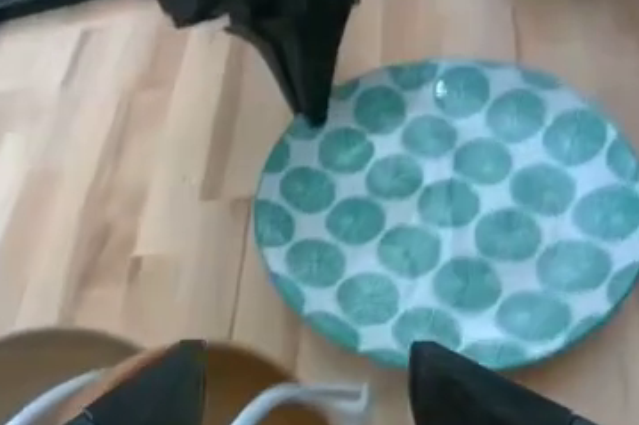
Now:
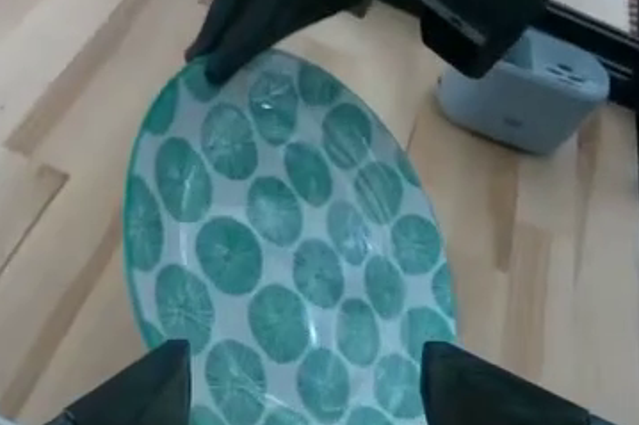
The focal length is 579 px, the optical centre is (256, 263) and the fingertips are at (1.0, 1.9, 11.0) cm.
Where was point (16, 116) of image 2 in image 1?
[198, 177]
